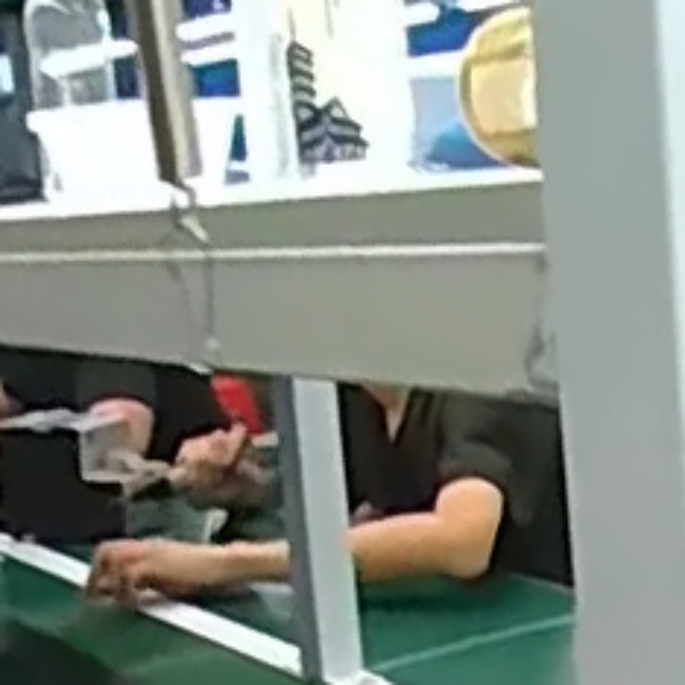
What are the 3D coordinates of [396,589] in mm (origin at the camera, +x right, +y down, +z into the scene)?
(46, 210, 1466)

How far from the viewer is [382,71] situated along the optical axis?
0.806 m

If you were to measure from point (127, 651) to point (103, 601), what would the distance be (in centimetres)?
7.9

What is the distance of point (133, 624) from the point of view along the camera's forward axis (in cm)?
172.2

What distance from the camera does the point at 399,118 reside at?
0.815 metres

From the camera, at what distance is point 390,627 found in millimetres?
1461

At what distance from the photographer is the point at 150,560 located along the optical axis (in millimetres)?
1668

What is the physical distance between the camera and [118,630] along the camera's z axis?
1.712 m

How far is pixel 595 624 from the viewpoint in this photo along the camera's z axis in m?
0.363

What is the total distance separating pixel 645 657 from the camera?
34.6cm

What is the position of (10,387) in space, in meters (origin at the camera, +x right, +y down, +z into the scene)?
(-0.521, 0.072, 2.749)

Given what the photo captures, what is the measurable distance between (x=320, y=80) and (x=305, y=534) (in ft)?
2.201

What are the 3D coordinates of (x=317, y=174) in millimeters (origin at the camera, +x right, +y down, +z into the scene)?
(-11, -77, 800)

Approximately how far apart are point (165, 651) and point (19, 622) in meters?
0.239

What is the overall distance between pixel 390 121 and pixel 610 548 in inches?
18.98

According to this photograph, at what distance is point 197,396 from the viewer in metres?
2.587
